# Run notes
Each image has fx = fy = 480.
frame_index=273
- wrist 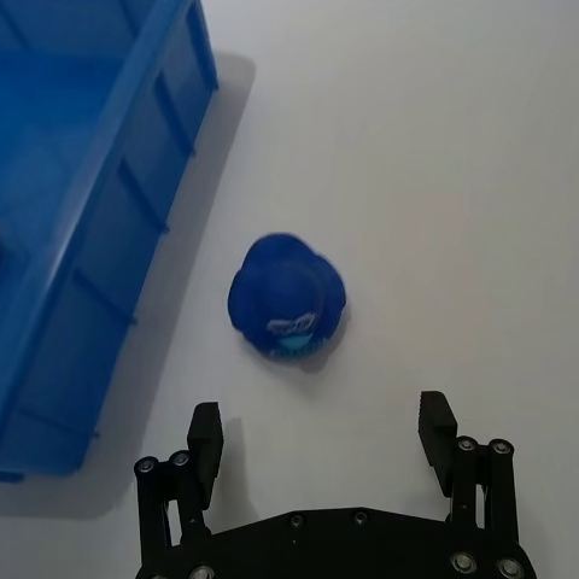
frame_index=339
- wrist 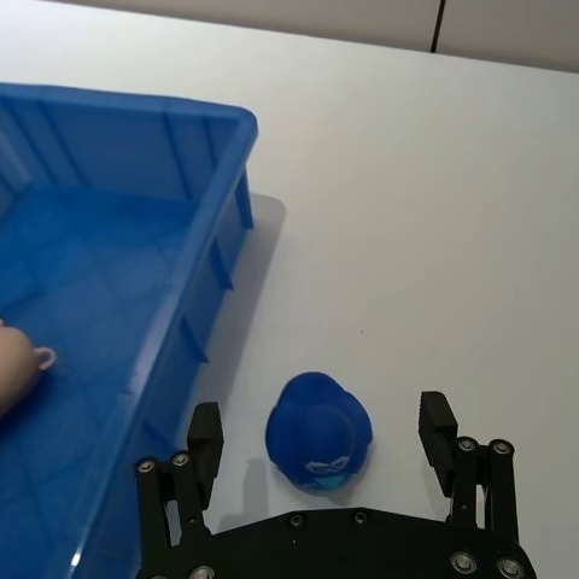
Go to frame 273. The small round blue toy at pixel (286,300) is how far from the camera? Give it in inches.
6.5
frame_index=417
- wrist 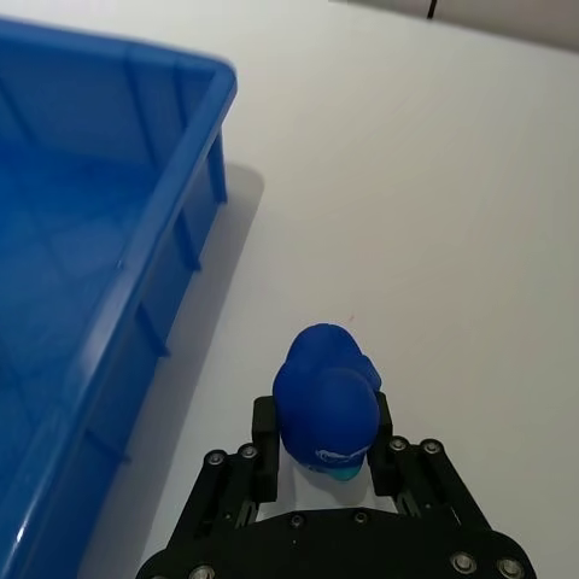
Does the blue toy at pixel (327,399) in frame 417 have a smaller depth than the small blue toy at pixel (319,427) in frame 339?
yes
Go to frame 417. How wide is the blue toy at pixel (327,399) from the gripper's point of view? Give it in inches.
1.5
